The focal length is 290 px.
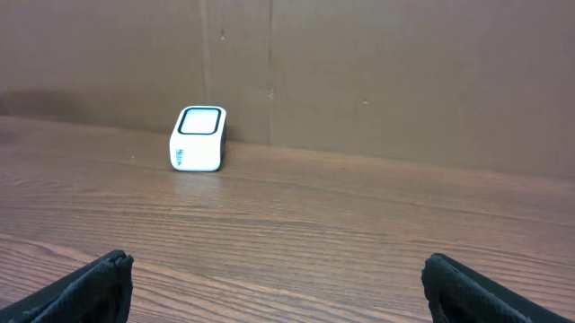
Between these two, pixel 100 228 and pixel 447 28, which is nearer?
pixel 100 228

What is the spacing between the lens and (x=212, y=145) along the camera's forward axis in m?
0.510

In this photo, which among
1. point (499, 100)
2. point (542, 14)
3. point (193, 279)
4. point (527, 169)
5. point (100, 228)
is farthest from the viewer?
point (527, 169)

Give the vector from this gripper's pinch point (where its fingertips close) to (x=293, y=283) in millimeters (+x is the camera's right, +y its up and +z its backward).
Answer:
(9, -98, -220)

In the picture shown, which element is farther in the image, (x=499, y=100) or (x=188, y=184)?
(x=499, y=100)

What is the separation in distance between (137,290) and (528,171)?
0.697 metres

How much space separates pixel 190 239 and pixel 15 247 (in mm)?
203

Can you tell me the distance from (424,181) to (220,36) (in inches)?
18.98

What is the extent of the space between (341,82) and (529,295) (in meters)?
0.424

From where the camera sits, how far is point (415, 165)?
0.584 metres

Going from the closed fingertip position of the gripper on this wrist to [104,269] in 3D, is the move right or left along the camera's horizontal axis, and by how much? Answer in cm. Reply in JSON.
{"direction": "left", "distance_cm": 5.0}

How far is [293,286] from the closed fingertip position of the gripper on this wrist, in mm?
238

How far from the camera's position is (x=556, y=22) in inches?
18.31

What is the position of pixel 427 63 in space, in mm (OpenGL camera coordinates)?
(258, 177, -526)

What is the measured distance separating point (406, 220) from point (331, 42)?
343mm

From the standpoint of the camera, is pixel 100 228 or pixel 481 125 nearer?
pixel 100 228

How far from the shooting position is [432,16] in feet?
1.623

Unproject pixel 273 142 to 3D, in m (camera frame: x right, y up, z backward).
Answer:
(-0.026, 0.041, -0.655)

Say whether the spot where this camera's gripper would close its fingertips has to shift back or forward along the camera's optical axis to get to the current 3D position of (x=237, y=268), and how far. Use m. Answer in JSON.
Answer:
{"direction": "forward", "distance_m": 0.235}

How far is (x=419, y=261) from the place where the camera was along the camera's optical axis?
0.349 m

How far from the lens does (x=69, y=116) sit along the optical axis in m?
0.752

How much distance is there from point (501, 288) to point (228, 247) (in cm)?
32.5

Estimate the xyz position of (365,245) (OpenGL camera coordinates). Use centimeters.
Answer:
(10.3, -10.9, -37.2)

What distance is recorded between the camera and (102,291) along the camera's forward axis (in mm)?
80

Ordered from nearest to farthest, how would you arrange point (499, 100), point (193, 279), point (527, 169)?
point (193, 279), point (499, 100), point (527, 169)

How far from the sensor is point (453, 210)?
0.448m

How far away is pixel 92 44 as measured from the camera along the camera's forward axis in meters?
0.652
